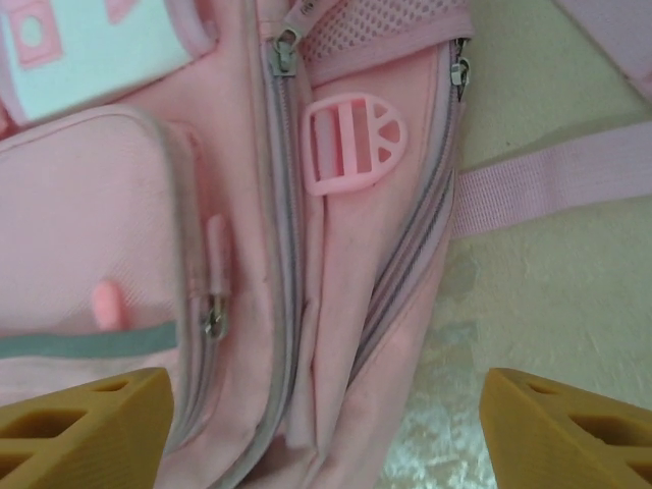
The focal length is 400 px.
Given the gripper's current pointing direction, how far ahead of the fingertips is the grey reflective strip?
about 1.6 inches
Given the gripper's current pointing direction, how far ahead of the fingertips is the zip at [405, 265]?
about 2.4 inches
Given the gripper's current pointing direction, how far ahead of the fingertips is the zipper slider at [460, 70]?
about 3.3 inches
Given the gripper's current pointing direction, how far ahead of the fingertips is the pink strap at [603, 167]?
about 3.0 inches
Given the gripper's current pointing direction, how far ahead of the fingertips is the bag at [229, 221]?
about 2.8 inches
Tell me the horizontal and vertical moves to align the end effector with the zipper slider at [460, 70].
right 1.8 inches, up 2.5 inches
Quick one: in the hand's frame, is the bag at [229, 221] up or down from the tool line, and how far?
up 0.4 inches
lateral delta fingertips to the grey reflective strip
left 2.3 inches
